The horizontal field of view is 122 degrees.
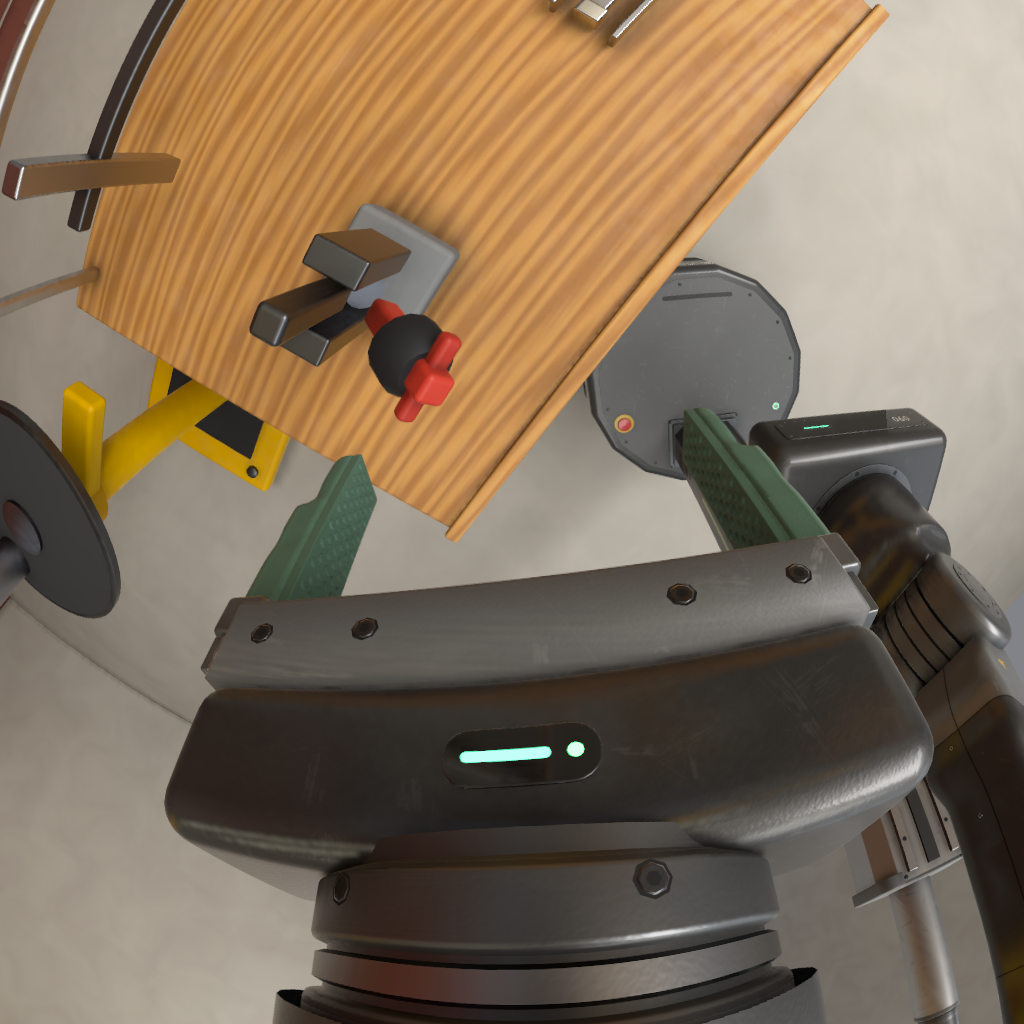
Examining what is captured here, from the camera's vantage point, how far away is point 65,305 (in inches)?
44.68

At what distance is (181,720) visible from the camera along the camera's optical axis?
268.5 centimetres

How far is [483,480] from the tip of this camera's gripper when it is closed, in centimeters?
49.2

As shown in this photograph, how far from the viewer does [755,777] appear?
0.143 ft

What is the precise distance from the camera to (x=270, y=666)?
0.07 metres

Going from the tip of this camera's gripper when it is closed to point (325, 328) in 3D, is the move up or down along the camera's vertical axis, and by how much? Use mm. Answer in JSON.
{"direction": "up", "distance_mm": 124}

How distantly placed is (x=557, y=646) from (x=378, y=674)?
2.6 centimetres

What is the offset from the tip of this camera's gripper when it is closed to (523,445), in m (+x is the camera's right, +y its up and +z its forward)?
(0.011, 0.065, 0.447)

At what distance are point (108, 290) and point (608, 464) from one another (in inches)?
52.89

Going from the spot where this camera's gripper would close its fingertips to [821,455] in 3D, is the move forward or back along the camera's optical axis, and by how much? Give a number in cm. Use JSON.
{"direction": "forward", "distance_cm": 26.2}

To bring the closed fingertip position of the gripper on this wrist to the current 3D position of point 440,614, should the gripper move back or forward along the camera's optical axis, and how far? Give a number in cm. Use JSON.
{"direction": "back", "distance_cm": 8.8}

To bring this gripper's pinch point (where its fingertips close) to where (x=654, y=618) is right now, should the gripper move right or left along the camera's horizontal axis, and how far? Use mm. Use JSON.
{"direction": "right", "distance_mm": 17}

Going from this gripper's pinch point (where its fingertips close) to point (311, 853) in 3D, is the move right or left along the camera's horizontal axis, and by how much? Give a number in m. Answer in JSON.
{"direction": "left", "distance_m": 0.028}

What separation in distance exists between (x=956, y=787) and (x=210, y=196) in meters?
0.94

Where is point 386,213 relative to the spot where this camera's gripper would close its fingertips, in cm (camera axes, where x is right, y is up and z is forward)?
(-13.4, 29.0, 26.0)

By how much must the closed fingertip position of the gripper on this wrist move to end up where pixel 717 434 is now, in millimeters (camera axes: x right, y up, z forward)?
(58, 4, -28)

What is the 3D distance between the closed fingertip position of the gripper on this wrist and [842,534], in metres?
0.42

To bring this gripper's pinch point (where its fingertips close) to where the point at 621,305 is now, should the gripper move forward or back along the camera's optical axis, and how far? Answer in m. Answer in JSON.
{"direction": "forward", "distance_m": 0.345}

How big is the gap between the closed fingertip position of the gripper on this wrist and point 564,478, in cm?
135.1

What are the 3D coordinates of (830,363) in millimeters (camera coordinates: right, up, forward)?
(988, 461, 1221)
